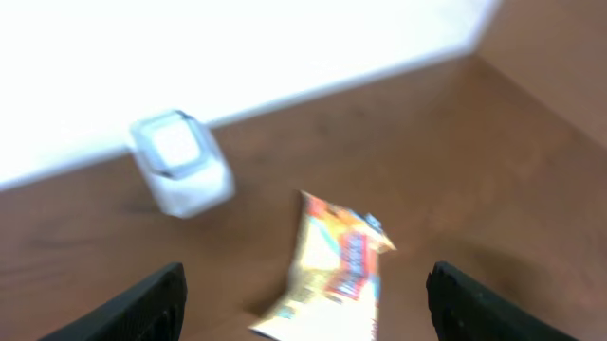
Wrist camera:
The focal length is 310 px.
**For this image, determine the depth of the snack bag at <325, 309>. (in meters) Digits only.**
0.319

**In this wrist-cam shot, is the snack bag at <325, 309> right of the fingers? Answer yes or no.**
Yes

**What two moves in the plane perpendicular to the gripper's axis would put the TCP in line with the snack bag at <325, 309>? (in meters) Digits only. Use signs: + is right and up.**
0.021, -0.198

